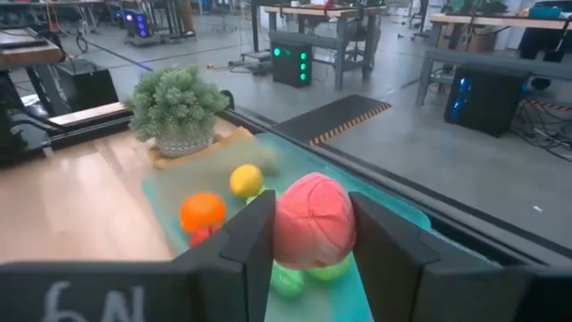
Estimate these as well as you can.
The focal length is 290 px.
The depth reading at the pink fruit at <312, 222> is 0.1m.
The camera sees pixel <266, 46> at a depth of 4.8m.
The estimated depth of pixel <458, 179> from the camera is 2.0m.
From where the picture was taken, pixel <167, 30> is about 5.0m away.
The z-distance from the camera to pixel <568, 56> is 2.5m.
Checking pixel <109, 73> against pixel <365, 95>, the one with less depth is pixel <109, 73>.
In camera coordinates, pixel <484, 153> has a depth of 2.3m.
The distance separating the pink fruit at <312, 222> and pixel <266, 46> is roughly 5.0m.
